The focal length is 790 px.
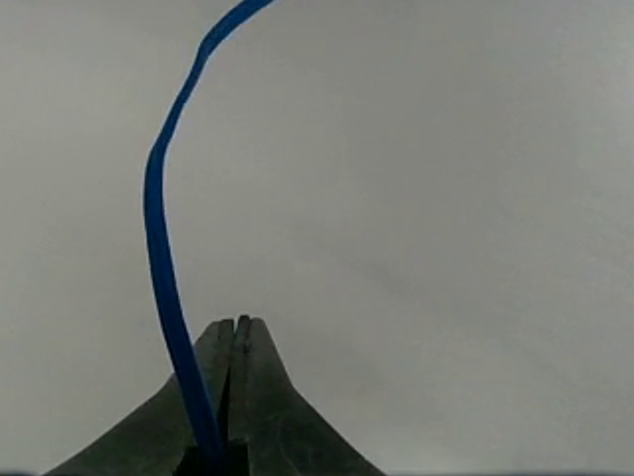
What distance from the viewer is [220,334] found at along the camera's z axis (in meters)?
0.135

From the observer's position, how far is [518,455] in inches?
8.76

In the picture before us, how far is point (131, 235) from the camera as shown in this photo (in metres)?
0.250

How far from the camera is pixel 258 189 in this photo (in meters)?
0.239

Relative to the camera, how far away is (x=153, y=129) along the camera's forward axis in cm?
24.6

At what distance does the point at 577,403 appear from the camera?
8.59 inches

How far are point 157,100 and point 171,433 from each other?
0.567 feet

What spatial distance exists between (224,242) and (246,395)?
14.2 centimetres

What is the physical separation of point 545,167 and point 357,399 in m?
0.085

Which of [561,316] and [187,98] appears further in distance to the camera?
[187,98]

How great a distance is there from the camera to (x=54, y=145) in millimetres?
256

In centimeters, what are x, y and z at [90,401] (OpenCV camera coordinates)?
(-7.6, 5.4, 25.6)

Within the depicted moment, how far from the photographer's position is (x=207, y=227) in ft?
0.798

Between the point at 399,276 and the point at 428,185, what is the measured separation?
28 millimetres

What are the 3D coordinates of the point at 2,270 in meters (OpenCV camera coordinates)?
(-0.108, 0.011, 0.263)

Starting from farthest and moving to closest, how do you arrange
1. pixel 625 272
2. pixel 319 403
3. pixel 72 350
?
pixel 72 350 > pixel 319 403 > pixel 625 272

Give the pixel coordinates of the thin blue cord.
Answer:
(159, 201)

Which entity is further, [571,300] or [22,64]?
[22,64]
